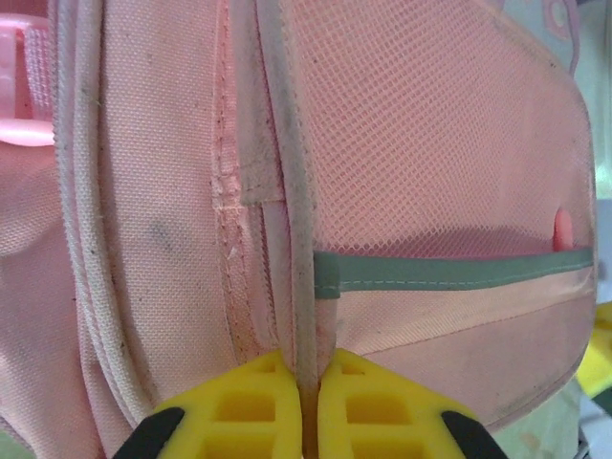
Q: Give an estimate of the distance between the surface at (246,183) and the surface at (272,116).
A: 1.6 cm
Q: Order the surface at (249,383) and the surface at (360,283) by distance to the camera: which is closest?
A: the surface at (249,383)
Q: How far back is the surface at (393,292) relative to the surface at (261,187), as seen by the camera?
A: 2.2 cm
